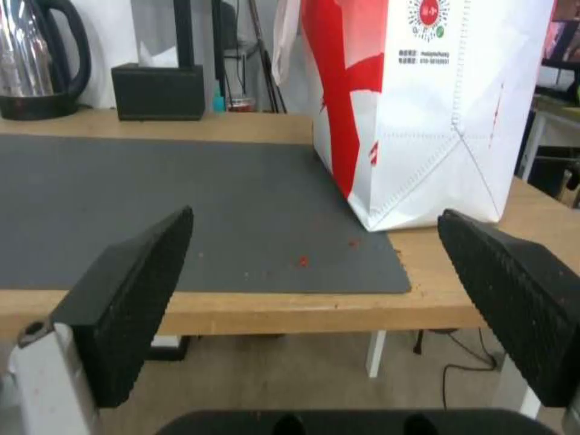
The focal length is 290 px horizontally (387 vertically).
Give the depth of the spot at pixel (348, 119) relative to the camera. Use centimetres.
33.5 centimetres
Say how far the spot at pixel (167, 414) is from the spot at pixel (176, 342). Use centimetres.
23.0 centimetres
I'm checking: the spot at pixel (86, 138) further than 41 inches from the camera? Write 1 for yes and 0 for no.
0
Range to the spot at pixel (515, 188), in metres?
0.473 metres
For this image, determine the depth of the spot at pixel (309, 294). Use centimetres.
24.6 centimetres
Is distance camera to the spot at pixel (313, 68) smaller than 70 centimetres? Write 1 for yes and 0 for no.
1
